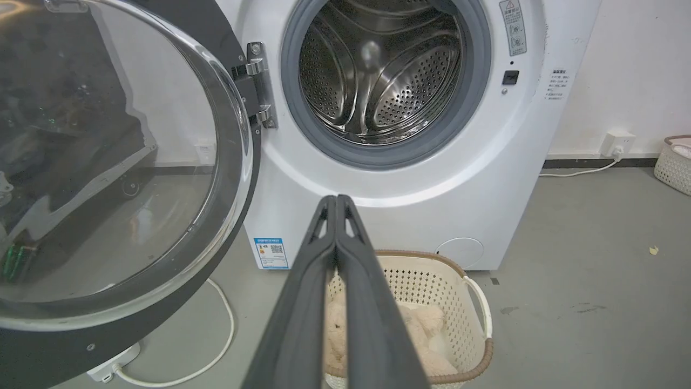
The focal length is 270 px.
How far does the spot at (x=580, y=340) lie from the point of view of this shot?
52.5 cm
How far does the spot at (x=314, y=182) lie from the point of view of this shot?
54.6 cm
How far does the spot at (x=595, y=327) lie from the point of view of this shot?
54.2 cm
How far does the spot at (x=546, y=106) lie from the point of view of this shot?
42.2 cm
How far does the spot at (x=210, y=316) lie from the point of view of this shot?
61.2 cm
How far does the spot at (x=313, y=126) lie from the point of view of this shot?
48.3 cm
